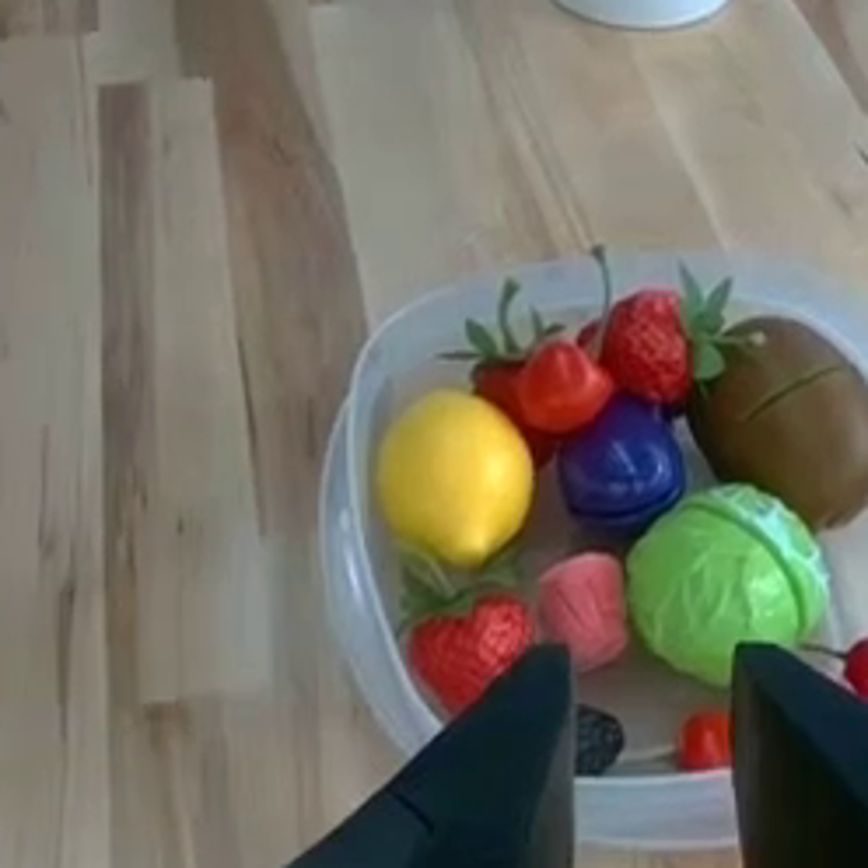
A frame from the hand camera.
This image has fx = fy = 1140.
### For a 100mm opening, is the yellow lemon @ x=449, y=456 narrow enough?
Yes

### Compute the norm of the vector from the yellow lemon @ x=449, y=456 to the round green fruit @ x=729, y=565.
Best guess: 78mm.

